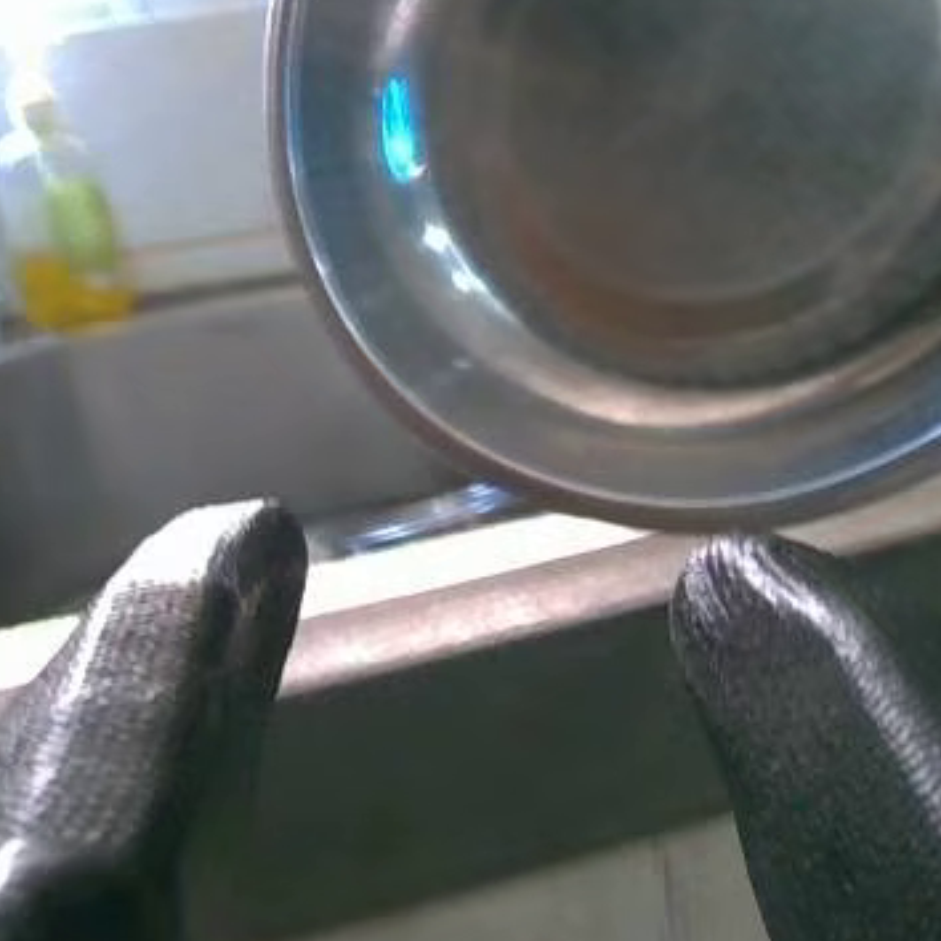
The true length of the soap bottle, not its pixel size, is sixteen centimetres.
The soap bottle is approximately seven centimetres in width.
